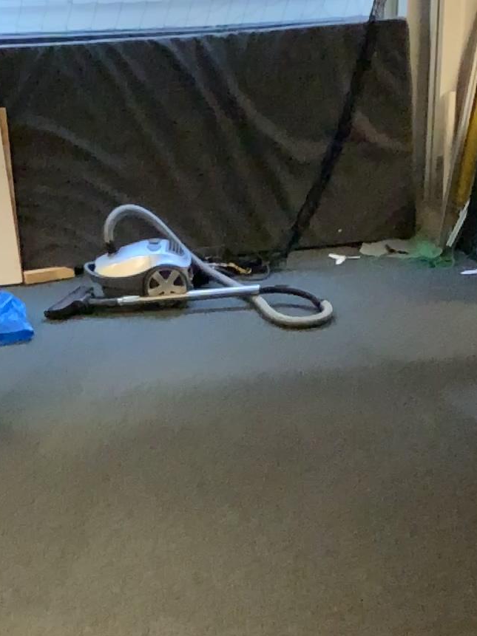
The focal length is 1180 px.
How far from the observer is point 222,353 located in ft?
12.9

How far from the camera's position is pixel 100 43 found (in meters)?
4.84

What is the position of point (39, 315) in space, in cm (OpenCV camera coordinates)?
(-72, -1, 426)

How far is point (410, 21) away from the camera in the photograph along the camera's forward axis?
4859 mm

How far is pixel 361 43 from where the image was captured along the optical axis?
4.96m

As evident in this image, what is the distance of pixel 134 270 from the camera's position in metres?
4.42

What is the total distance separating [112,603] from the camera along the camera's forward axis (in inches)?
101

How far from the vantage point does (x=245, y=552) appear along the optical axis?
108 inches

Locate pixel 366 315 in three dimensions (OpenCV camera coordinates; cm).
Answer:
(46, -1, 425)

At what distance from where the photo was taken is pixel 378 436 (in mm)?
3306

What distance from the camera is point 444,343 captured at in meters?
3.98
